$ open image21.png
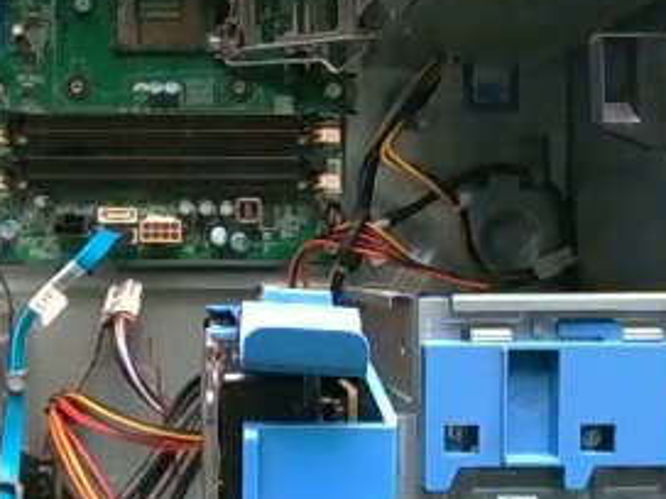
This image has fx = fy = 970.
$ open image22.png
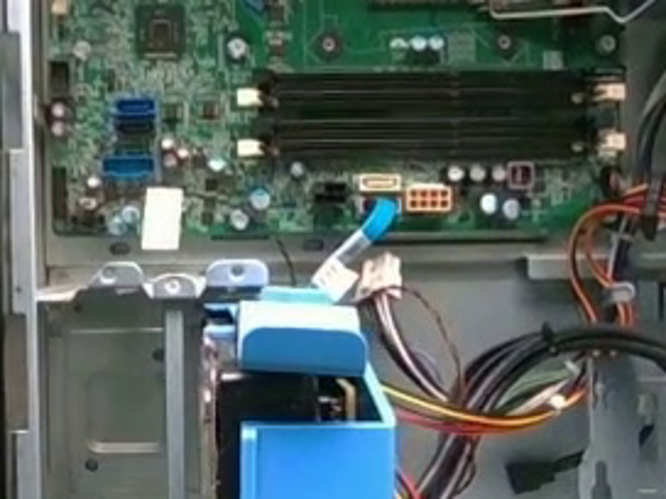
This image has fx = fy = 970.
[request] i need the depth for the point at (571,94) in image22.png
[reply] Roughly 42.0 cm.
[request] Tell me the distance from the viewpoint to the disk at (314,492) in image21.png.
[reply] Roughly 12.1 cm.
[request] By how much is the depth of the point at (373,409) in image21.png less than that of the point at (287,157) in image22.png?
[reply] 28.0 cm.
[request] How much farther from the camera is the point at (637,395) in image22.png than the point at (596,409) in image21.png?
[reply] 7.9 cm.
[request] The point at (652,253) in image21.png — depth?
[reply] Roughly 35.5 cm.
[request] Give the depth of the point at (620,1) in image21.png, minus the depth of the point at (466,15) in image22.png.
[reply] -6.7 cm.
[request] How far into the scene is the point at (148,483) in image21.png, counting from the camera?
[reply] Roughly 38.9 cm.
